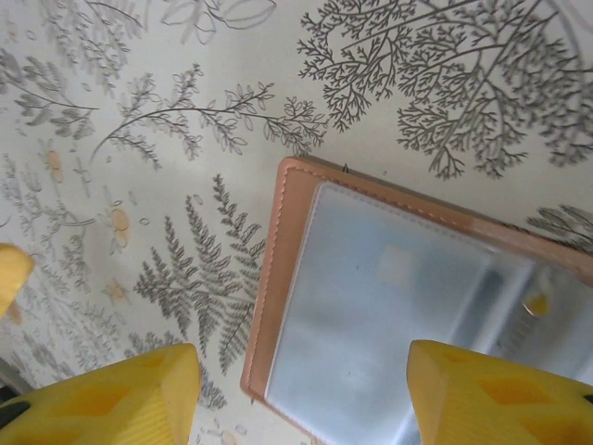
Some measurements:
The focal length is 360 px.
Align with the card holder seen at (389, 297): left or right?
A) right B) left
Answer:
A
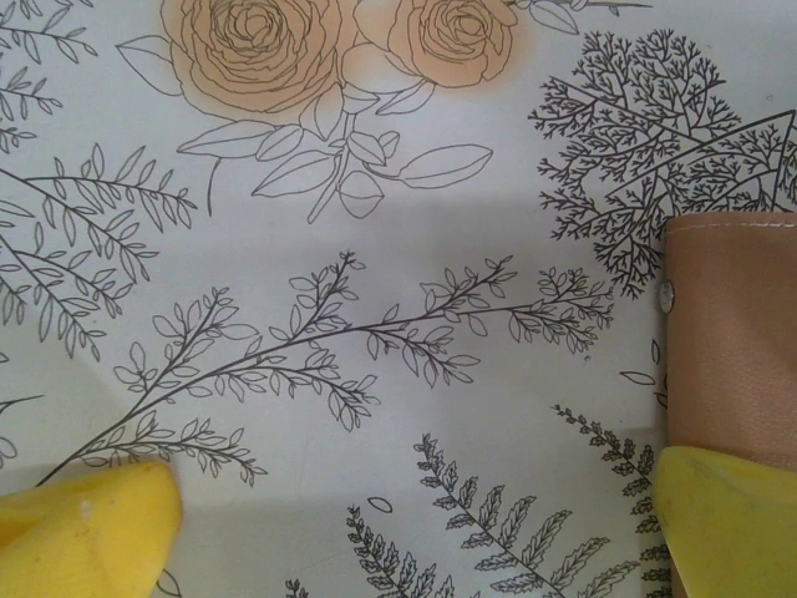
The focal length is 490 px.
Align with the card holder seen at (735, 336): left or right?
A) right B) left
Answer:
A
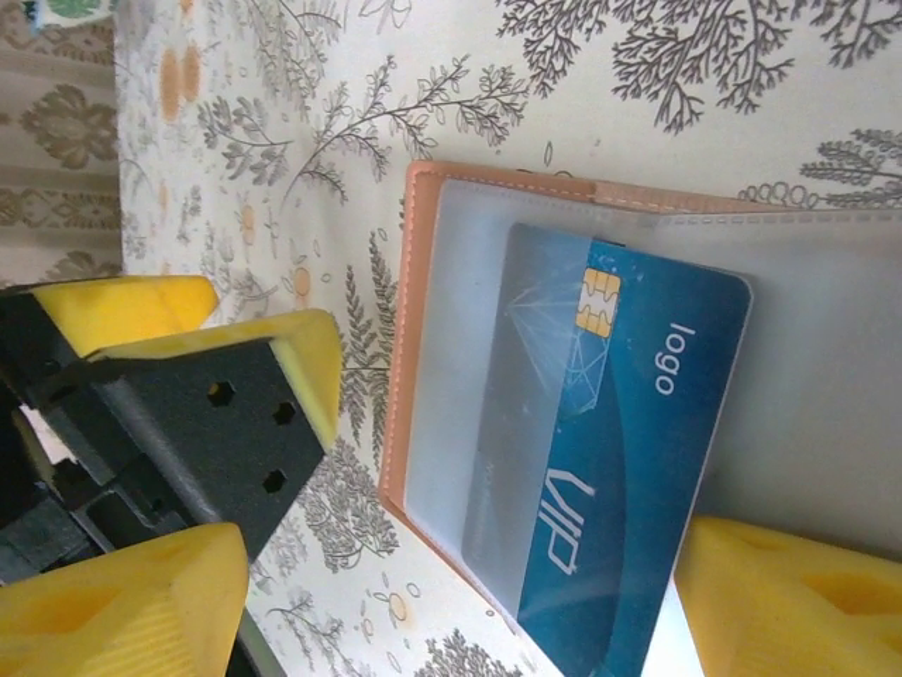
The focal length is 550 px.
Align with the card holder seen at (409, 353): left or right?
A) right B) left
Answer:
B
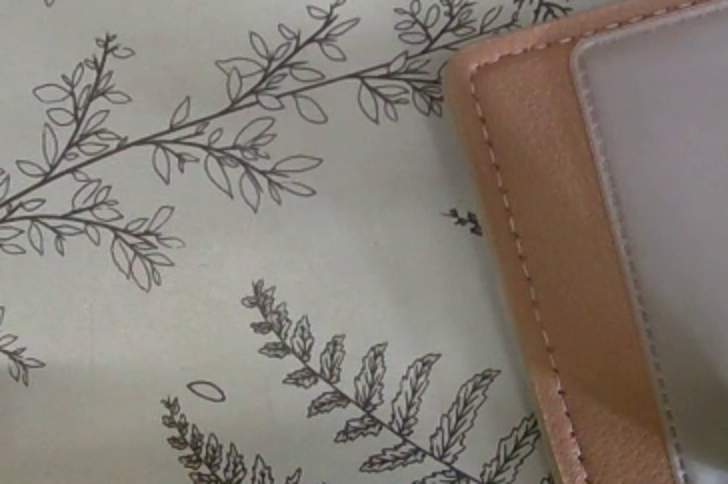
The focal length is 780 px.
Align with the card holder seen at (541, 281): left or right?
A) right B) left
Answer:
A
